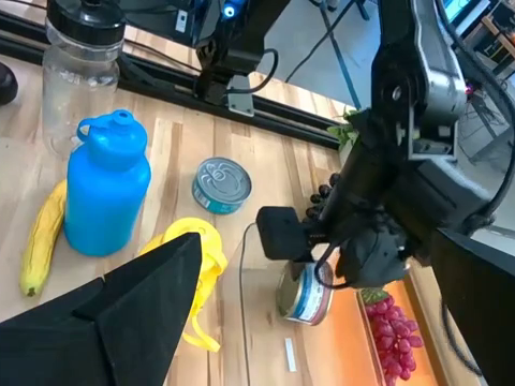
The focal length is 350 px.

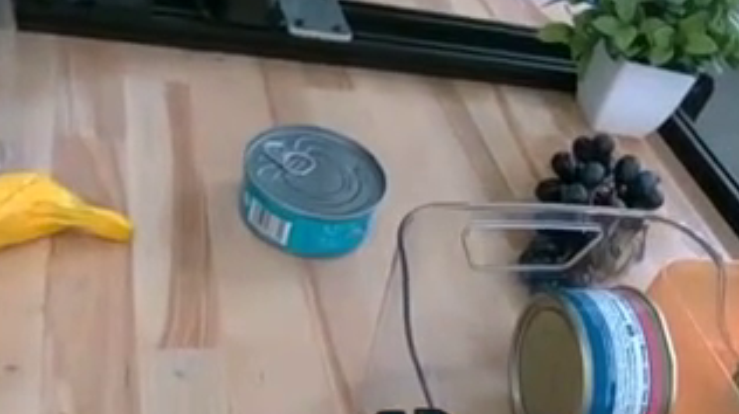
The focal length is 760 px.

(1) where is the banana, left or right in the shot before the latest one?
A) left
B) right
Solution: A
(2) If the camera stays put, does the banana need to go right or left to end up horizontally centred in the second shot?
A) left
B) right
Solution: B
